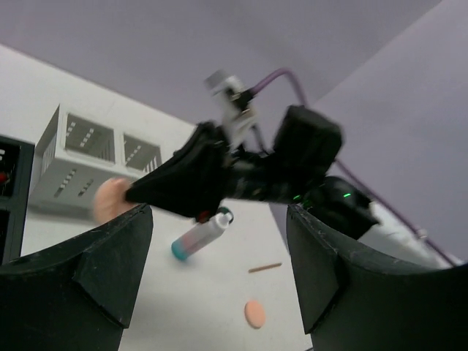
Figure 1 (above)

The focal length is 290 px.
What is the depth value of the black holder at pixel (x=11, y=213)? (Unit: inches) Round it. approximately 12 inches
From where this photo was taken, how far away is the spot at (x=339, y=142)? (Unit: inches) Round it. approximately 12 inches
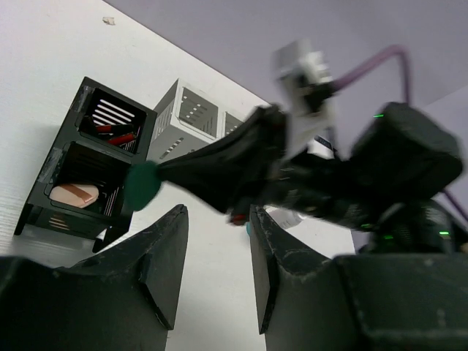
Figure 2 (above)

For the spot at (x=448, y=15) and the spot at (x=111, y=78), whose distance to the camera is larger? the spot at (x=448, y=15)
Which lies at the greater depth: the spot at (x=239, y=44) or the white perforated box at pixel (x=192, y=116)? the spot at (x=239, y=44)
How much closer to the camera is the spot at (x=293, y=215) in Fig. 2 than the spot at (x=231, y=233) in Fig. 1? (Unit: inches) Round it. 9 inches
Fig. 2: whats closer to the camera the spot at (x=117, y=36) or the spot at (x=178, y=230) the spot at (x=178, y=230)
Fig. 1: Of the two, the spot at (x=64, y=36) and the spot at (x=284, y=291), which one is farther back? the spot at (x=284, y=291)
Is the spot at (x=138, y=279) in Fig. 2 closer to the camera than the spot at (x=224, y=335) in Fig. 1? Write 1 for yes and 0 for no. 1
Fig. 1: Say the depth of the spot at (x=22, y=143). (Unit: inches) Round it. approximately 14 inches
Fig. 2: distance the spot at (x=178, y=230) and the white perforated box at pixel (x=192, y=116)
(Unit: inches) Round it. approximately 18 inches
